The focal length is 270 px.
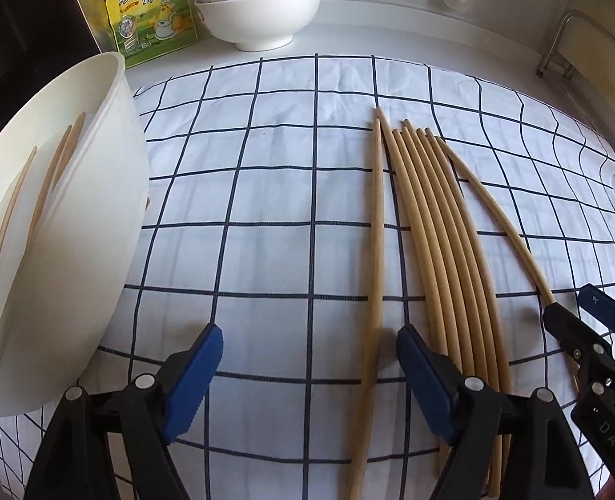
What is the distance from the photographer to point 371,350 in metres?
0.12

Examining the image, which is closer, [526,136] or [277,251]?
[277,251]

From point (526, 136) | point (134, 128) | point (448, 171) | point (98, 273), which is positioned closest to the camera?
point (98, 273)

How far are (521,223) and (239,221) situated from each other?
18.1 centimetres

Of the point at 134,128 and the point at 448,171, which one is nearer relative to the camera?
the point at 134,128

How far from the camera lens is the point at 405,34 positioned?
0.870 ft

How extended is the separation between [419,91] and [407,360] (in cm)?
19.8

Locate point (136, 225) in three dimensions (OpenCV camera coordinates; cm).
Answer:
(-9.4, -1.4, 12.8)

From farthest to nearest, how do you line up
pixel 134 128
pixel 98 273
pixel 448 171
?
pixel 448 171
pixel 134 128
pixel 98 273

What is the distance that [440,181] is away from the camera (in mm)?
151

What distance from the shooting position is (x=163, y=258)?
0.453ft

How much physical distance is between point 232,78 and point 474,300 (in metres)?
0.24

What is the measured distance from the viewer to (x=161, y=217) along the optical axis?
0.492 ft

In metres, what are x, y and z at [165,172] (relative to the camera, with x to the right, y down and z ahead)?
(-0.098, -0.054, 0.165)

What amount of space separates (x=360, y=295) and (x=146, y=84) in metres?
0.33

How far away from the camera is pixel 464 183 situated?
0.15 m

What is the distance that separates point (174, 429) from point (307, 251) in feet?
0.33

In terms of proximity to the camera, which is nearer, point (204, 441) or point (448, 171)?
point (204, 441)

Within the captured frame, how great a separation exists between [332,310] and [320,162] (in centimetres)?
8.9

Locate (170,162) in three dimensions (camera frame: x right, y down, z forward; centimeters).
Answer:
(-9.7, -6.2, 16.9)

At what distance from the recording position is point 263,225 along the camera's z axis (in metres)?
0.14

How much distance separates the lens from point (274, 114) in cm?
17.9

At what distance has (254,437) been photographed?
10.0cm
